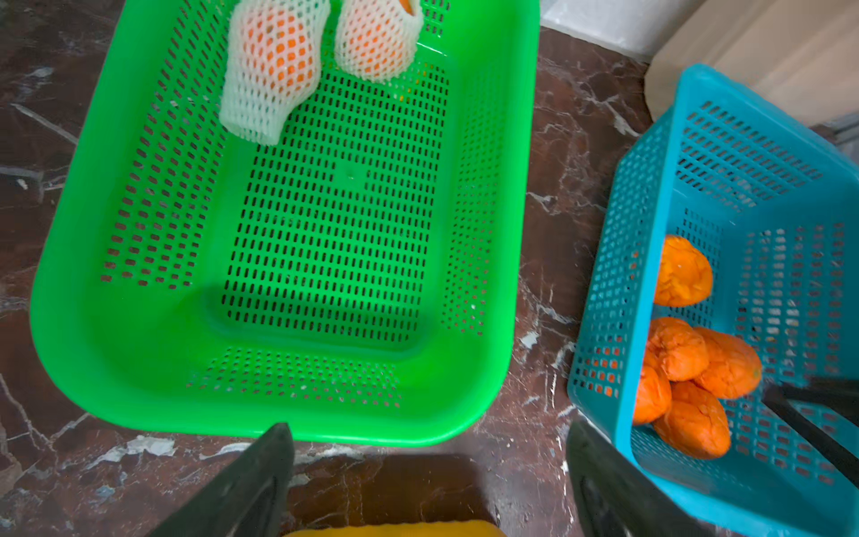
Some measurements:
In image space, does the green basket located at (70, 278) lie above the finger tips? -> Yes.
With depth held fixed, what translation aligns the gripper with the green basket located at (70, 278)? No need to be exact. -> Aligning the claw with the green basket located at (70, 278) in the gripper frame takes 182 millimeters to the left and 14 millimeters up.
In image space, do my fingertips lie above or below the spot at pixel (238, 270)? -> In the 2D image, the fingertips are below the spot at pixel (238, 270).
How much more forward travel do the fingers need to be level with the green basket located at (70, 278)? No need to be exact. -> The axial distance from the jaws to the green basket located at (70, 278) is 72 millimeters.
